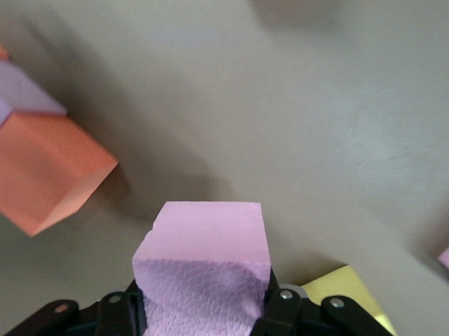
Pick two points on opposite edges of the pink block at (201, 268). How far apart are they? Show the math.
Physical size ≈ 5.8 cm
Opposite edges: (133, 268), (270, 268)
Apparent size = 270 - 133 = 137 px
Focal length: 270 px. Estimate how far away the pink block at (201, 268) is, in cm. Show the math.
Depth = focal length * physical size / apparent size = 270 * 5.8 / 137 = 11.4 cm
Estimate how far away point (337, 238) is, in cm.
23.7
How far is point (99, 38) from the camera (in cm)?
21.5
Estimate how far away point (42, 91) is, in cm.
22.4
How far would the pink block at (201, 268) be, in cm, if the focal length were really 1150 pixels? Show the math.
Depth = focal length * physical size / apparent size = 1150 * 5.8 / 137 = 48.7 cm
